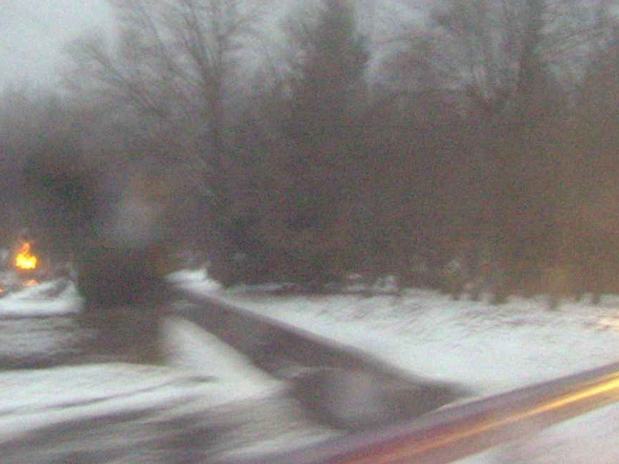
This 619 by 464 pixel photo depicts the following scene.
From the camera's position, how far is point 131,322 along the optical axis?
1196cm

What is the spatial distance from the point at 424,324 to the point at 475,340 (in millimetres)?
2245

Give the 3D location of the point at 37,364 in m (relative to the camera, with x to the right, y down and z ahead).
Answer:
(-4.44, 2.10, 10.96)

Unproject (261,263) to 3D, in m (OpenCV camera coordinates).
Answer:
(-2.86, 1.80, 42.10)

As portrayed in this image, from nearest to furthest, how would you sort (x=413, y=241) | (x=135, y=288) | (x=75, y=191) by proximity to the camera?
(x=135, y=288) → (x=413, y=241) → (x=75, y=191)

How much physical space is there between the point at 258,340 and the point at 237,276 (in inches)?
860

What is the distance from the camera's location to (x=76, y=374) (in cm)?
1102

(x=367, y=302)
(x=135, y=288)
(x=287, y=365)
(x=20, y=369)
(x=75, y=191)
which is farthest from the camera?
(x=75, y=191)

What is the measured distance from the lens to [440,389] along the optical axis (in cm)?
1177

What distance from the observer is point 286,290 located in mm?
35266

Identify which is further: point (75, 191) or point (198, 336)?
point (75, 191)

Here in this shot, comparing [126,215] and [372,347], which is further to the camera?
[372,347]

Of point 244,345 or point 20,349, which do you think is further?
point 244,345

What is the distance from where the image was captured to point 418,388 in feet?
38.9

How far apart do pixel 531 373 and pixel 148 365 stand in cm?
725

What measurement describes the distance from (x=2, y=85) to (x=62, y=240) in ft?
225

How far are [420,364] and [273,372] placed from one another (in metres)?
3.06

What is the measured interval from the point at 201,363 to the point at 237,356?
817mm

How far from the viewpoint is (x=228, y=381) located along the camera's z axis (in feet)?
37.9

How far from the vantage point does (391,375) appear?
12764mm

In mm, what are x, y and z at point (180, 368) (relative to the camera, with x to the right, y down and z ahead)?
(-2231, 2279, 12047)

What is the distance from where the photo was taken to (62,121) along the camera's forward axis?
31929 millimetres

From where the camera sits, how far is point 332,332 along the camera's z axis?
18028 millimetres
